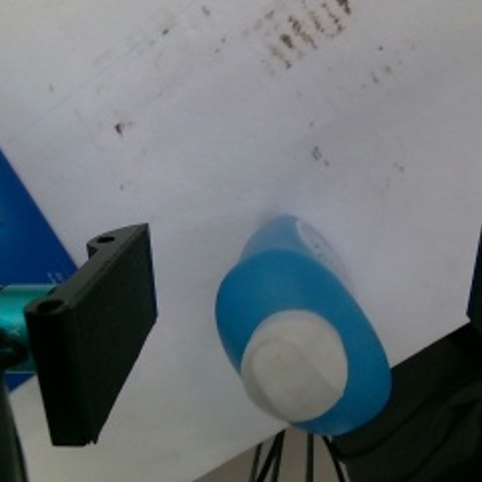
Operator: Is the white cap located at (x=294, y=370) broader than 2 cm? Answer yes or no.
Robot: yes
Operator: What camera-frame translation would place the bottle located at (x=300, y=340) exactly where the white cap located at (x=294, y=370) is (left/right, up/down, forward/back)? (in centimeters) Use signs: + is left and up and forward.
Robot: [0.2, -0.8, -0.2]
